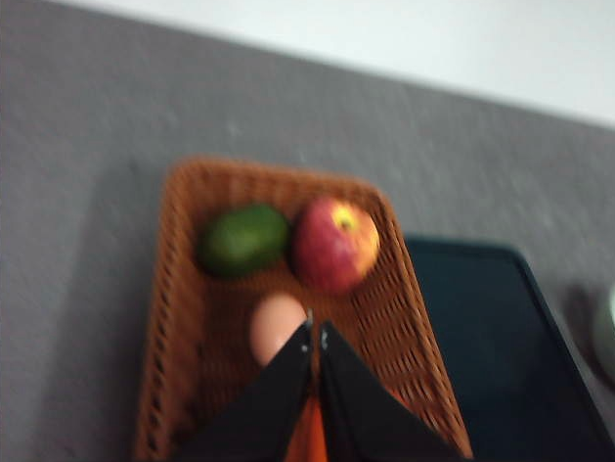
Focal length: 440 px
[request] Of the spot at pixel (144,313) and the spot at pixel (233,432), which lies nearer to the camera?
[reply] the spot at pixel (233,432)
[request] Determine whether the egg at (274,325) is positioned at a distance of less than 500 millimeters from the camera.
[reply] yes
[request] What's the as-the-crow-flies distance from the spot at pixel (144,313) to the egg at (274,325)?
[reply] 104 millimeters
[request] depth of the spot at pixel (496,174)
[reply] 607 millimeters
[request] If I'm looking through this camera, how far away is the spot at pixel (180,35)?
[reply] 598 millimeters
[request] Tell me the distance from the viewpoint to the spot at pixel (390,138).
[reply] 589 millimeters
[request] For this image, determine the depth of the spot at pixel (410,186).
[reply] 536 millimeters
